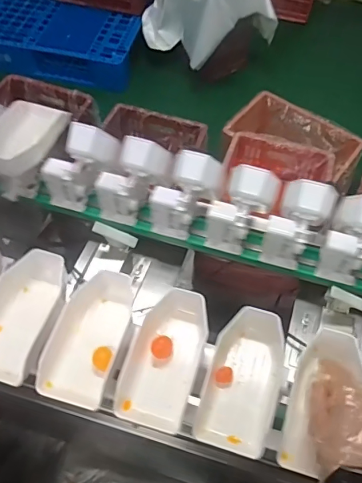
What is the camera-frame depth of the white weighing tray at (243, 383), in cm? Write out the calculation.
Edge pixels: (265, 310), (225, 450)
Actual size parallel to the image plane ≈ 18.3 cm
Size in the image = sqrt((265 - 225)^2 + (450 - 310)^2) = 146 px
Focal length ≈ 440 px
Depth = focal length * actual size / size in the image = 440 * 18.3 / 146 = 55.2 cm
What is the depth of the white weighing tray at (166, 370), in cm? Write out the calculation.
Edge pixels: (185, 289), (140, 425)
Actual size parallel to the image plane ≈ 18.5 cm
Size in the image = sqrt((185 - 140)^2 + (425 - 289)^2) = 143 px
Depth = focal length * actual size / size in the image = 440 * 18.5 / 143 = 56.9 cm
